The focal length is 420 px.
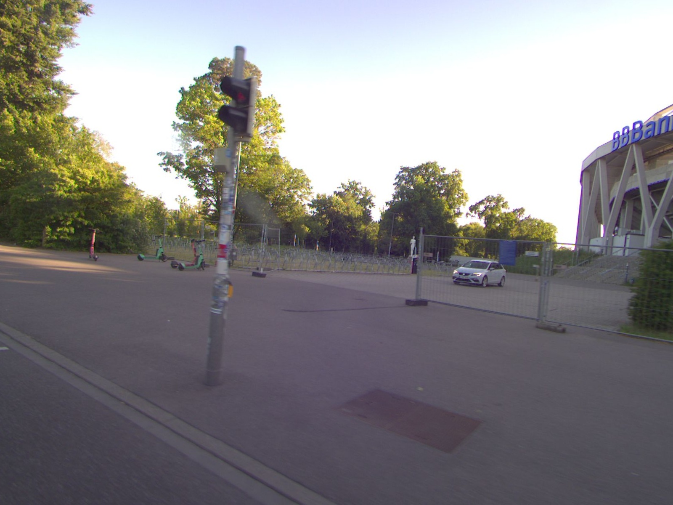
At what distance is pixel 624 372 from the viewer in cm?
629

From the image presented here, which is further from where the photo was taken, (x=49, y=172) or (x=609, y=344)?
(x=49, y=172)

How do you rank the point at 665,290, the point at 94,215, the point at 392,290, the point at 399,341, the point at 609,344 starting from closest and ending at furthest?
the point at 399,341 < the point at 609,344 < the point at 665,290 < the point at 392,290 < the point at 94,215

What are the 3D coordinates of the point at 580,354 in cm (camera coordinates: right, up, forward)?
(442, -178, 729)

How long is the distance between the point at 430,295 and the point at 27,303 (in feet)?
39.3

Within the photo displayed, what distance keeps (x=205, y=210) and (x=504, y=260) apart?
144 feet

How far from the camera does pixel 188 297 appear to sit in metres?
10.3

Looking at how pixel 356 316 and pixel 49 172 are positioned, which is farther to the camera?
pixel 49 172

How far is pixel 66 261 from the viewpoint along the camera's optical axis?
54.0 feet

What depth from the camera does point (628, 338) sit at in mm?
9314

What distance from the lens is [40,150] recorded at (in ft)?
77.0

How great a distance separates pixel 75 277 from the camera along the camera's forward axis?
12.3m

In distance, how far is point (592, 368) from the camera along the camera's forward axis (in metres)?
6.42

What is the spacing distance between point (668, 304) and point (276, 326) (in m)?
10.1

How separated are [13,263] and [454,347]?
1488 centimetres

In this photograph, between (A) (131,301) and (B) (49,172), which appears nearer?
(A) (131,301)

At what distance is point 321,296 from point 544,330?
6.10 meters

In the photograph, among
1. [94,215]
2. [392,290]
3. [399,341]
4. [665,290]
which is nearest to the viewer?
[399,341]

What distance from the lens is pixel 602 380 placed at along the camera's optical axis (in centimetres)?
578

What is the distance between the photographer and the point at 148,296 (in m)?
10.0

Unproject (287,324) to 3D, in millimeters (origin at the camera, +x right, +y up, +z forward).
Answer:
(-938, -1339, 7987)

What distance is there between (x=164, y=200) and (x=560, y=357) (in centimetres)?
4418

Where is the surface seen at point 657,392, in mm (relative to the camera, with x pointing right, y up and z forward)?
(4321, -1819, 5373)
